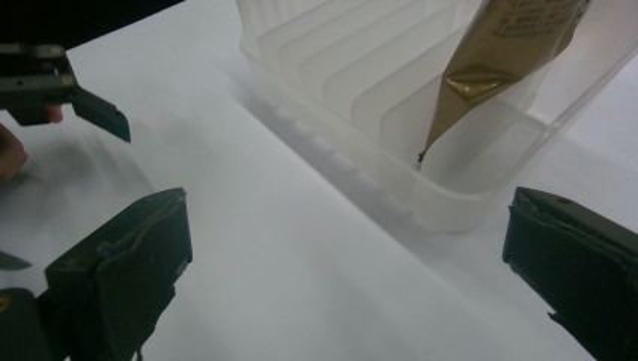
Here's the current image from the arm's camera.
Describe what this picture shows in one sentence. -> Dark green gripper jaws are at the edges of a view of a white surface, where a translucent ribbed plastic container holds a gold-brown packet, with part of another gripper and some fingertips at the left.
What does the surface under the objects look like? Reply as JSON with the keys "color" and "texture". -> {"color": "white", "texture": "smooth"}
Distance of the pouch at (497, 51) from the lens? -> Its depth is about 137 millimeters.
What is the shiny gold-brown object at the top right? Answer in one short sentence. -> It is a foil-like packet or pouch.
